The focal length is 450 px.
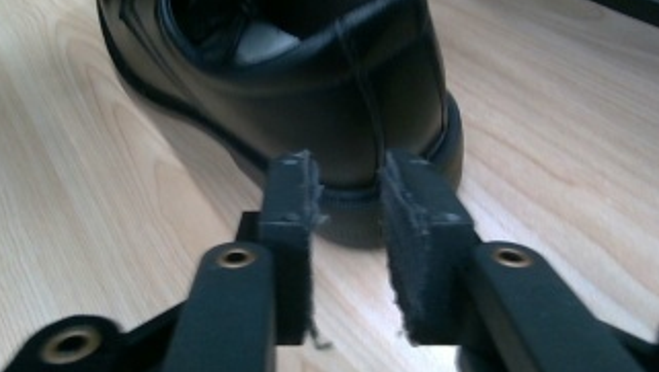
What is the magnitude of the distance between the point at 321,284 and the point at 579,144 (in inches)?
4.95

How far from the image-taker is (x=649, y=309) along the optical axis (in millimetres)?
160

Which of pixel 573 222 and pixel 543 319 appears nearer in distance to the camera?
pixel 543 319

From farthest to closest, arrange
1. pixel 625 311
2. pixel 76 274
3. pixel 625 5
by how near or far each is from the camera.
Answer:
pixel 625 5
pixel 76 274
pixel 625 311

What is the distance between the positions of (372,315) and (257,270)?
11.5 centimetres

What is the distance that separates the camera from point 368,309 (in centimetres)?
17.5

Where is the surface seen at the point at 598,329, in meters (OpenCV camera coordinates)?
(0.034, 0.018, 0.059)

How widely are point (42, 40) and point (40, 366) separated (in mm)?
333

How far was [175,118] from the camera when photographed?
24.5cm

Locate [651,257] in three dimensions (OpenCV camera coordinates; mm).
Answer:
(117, 26, 168)

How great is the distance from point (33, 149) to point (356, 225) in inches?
7.94

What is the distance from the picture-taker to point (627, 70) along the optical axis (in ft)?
0.691

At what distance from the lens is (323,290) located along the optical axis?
0.596ft

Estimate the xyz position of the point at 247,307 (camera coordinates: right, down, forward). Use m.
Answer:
(-0.011, 0.016, 0.061)

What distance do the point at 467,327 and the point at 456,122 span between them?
0.414 feet

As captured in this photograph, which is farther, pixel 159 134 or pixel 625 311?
pixel 159 134

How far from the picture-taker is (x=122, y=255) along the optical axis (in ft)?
0.675

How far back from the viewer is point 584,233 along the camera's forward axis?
176 millimetres

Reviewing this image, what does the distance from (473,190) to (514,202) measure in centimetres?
1.7

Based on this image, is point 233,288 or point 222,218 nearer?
point 233,288

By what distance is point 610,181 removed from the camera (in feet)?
0.606

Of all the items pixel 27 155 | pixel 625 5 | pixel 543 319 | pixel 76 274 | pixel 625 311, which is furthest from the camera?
pixel 27 155

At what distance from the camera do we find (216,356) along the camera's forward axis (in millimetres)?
53
